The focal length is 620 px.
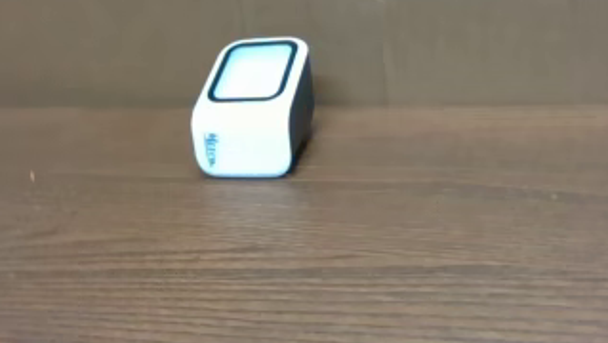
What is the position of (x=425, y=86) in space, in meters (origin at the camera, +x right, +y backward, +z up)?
(0.125, -0.629, 0.087)

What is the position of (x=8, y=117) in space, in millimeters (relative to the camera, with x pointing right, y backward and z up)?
(-378, -795, 70)

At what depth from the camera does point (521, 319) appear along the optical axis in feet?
1.139

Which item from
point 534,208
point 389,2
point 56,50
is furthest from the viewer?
point 56,50

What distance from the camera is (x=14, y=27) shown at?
30.79 inches

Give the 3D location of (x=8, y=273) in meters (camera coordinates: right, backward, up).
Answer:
(-0.221, -0.467, -0.076)

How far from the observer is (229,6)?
661 mm

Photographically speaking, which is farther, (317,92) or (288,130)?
(317,92)

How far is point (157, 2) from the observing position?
0.691 m

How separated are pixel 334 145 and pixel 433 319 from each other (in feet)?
0.834

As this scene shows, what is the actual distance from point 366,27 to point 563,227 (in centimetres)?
29.6

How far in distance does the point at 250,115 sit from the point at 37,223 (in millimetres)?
203

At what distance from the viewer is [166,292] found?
417mm

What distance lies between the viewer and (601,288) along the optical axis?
0.360 meters

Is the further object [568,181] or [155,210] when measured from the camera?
[155,210]

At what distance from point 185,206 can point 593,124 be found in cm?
36.4

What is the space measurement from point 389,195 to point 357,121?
156 mm

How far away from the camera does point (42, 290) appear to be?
17.33 inches

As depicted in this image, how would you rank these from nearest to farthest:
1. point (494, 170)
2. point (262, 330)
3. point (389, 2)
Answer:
point (262, 330) → point (494, 170) → point (389, 2)

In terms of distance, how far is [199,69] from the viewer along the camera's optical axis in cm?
71.5

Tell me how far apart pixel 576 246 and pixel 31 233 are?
419 millimetres

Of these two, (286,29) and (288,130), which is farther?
(286,29)

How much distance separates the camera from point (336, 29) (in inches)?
24.89
